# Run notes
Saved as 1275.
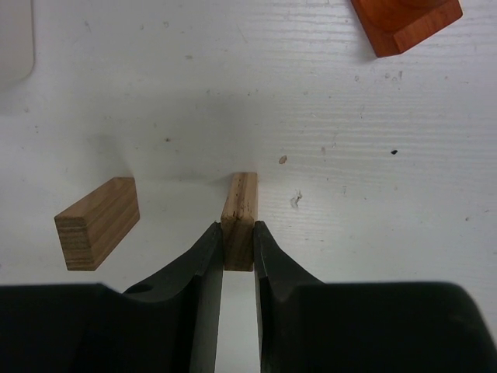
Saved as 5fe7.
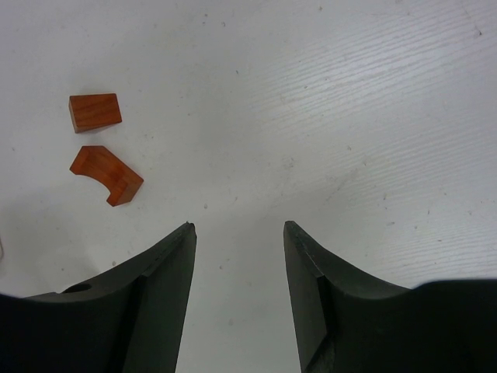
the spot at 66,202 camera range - 13 inches
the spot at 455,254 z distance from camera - 10 inches
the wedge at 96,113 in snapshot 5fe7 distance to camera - 12 inches
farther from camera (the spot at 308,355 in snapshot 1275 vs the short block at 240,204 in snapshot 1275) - the short block at 240,204 in snapshot 1275
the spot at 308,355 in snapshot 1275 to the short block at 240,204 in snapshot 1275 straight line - 5 inches
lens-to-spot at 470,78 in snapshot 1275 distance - 7 inches
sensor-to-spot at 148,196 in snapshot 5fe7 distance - 12 inches
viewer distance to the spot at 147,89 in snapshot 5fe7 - 12 inches
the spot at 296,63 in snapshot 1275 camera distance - 7 inches
